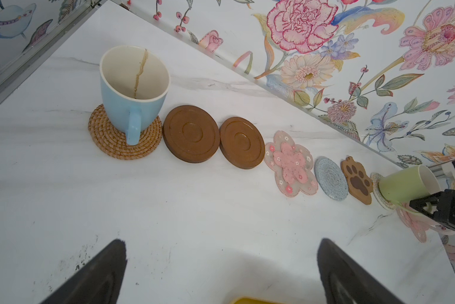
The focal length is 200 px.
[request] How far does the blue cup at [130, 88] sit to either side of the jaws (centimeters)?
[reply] Should be 14.0 cm to the left.
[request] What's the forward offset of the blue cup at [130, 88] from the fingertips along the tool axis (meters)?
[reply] Approx. 0.256 m.
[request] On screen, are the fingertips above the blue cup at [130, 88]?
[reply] No.
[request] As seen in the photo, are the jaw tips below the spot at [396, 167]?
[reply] Yes.
